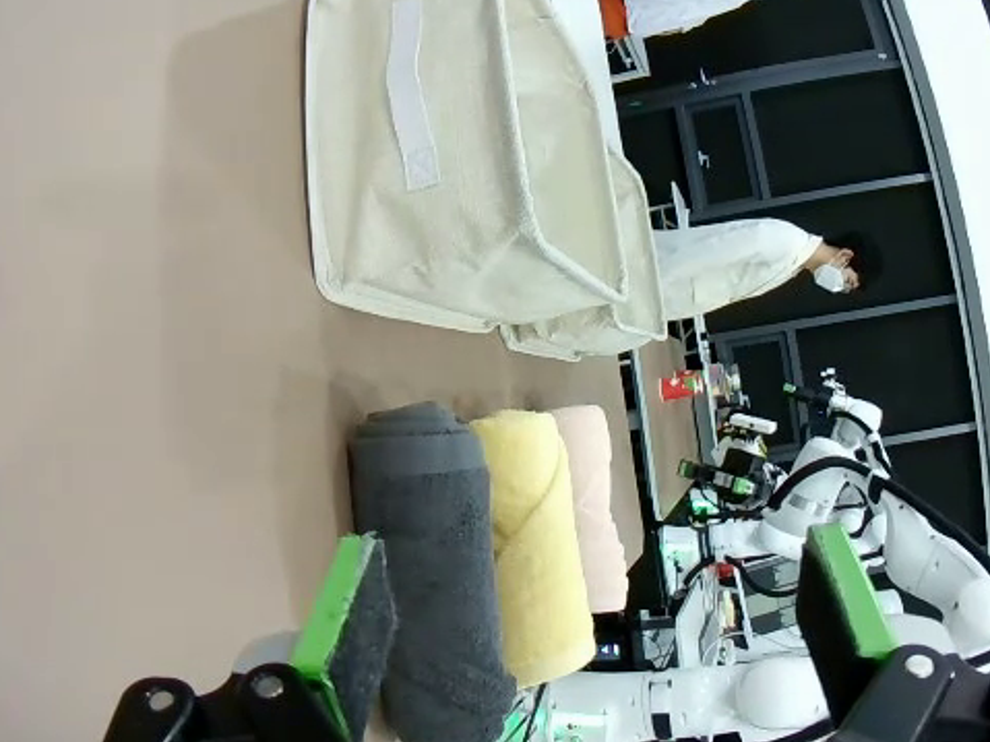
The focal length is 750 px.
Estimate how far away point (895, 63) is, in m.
4.238
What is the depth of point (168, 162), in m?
0.307
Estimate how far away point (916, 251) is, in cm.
429.3
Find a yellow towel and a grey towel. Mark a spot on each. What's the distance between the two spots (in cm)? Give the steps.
Yellow towel: at (536, 550), depth ~ 56.2 cm
Grey towel: at (422, 492), depth ~ 39.4 cm
Gap across the image ~ 9.5 cm
Depth gap = 56.2 - 39.4 = 16.8 cm
Total distance = sqrt(gap across the image**2 + depth gap**2) = sqrt(9.5**2 + 16.8**2) = 19.3 cm
